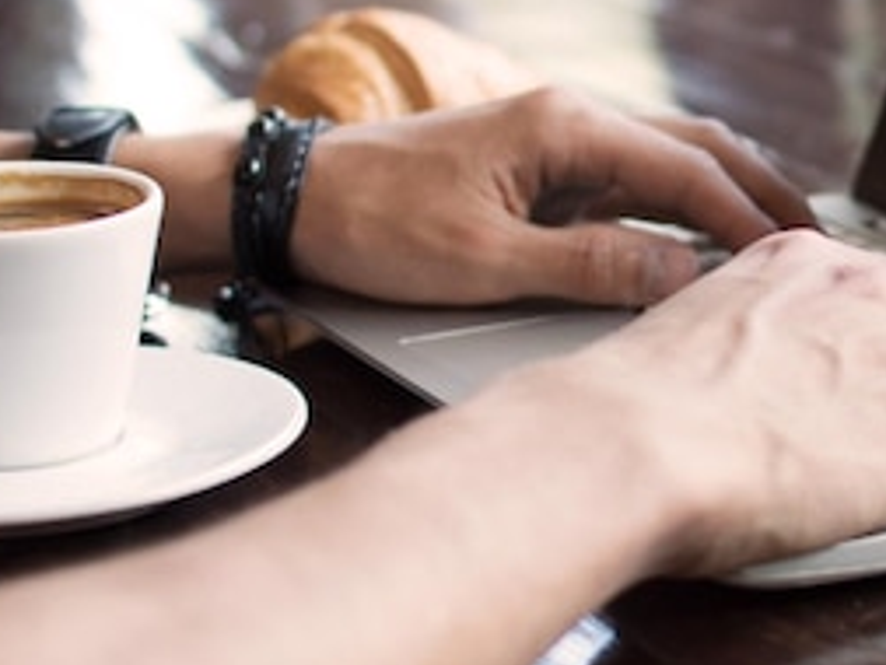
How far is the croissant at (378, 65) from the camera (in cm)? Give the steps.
Opposite edges: (257, 108), (529, 70)
True size ≈ 11.8 cm
Size in the image = √((529 - 257)² + (108 - 70)²) = 275 px
Focal length ≈ 2550 px
Depth = focal length × true size / size in the image = 2550 × 11.8 / 275 = 109.4 cm
